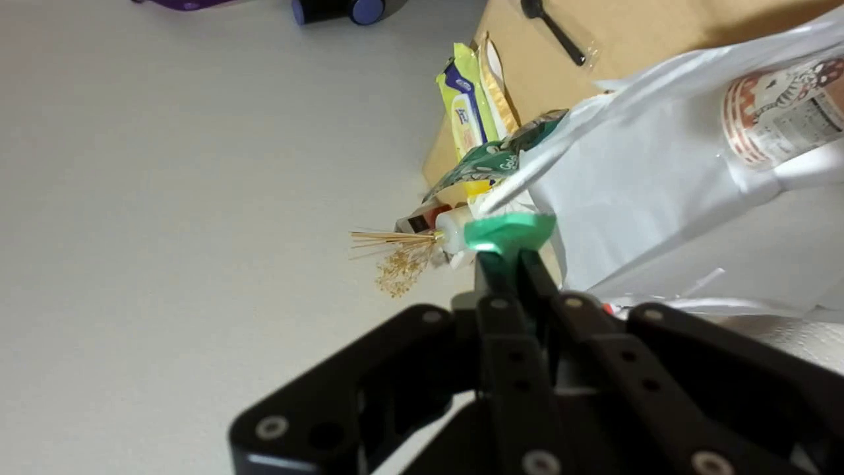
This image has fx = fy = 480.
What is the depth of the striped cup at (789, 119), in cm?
34.6
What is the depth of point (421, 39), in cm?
130.5
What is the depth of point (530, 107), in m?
0.712
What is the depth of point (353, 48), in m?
1.222
